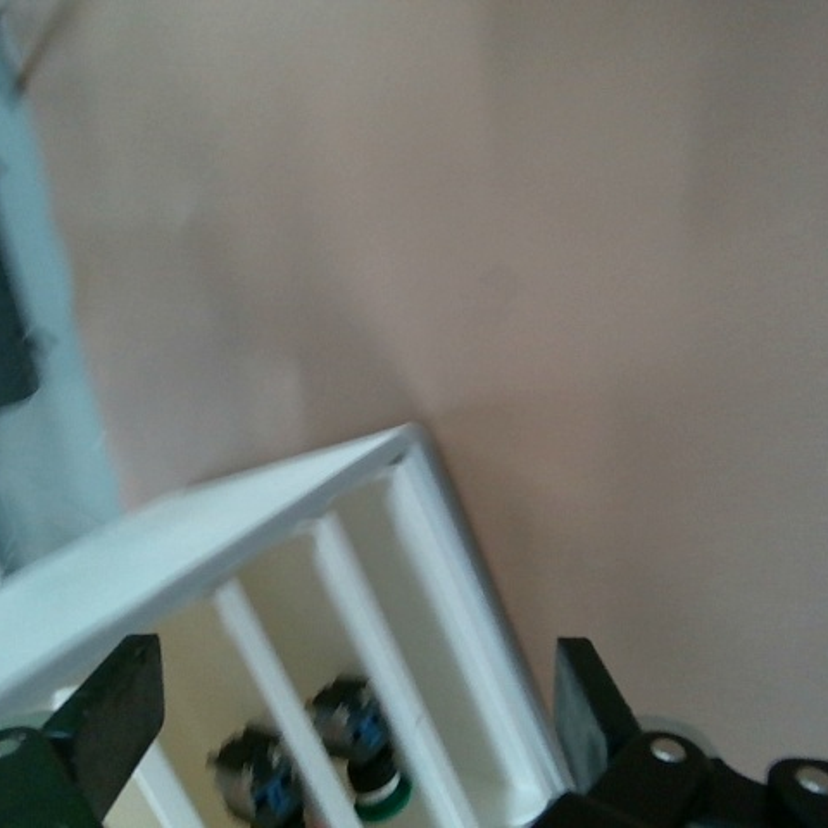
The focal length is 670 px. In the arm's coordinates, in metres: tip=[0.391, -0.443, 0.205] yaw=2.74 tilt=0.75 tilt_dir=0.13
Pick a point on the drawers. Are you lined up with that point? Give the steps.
Drawers: at (421, 571)
Going straight down, the gripper lands at: (658, 399)
Offset right in the picture: about -0.125 m
Offset up in the picture: about -0.145 m
Picture right, in the arm's axes = (cos(yaw), sin(yaw)) = (cos(2.74), sin(2.74)) = (-0.920, 0.391)
Picture up, in the arm's axes = (-sin(yaw), cos(yaw)) = (-0.391, -0.920)
Move = offset right * picture right + offset up * picture up = -0.125 * (-0.920, 0.391) + (-0.145) * (-0.391, -0.920) = (0.172, 0.085) m
New position = tip + move = (0.391, -0.443) + (0.172, 0.085) = (0.563, -0.358) m
Length of the move = sqrt(0.172^2 + 0.085^2) = 0.192 m
Lined up (within 0.02 m)? 0.192 >= 0.02, so no
